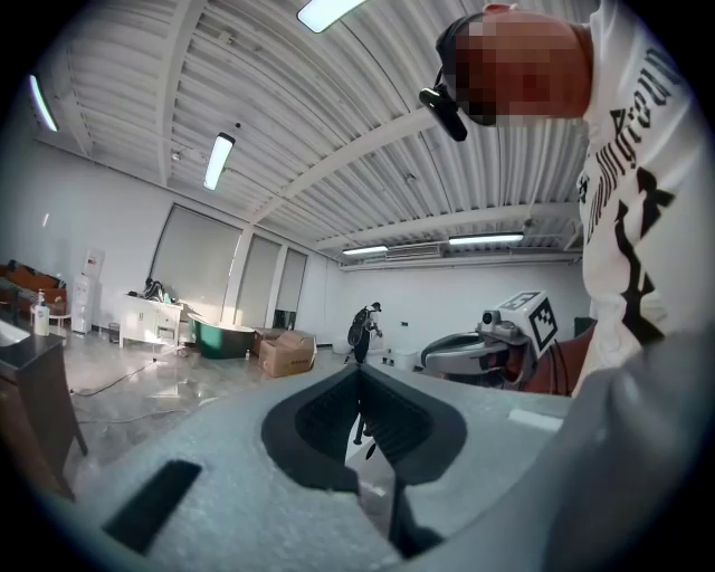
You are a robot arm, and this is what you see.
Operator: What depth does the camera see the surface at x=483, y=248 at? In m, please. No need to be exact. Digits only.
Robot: 3.53
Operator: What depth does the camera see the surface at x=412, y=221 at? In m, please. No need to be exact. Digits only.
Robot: 2.90
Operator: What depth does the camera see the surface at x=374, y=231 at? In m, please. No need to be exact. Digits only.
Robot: 3.41
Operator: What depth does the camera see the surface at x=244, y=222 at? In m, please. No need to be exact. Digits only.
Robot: 3.33
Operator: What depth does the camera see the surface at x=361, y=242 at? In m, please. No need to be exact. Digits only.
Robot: 4.28
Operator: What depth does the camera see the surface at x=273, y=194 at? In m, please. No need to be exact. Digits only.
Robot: 2.63
